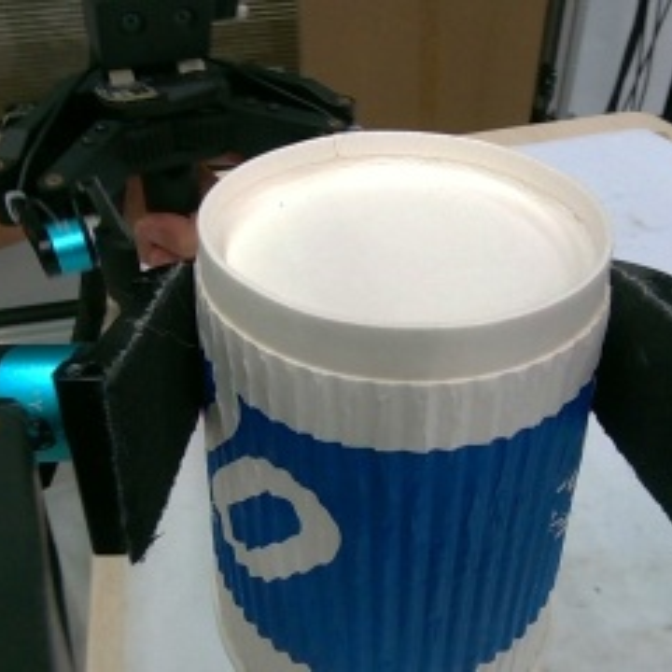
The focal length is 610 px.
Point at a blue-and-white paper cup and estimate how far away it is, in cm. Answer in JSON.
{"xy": [404, 259], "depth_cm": 8.3}
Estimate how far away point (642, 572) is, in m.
0.240
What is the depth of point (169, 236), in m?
0.259
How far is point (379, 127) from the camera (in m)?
1.909
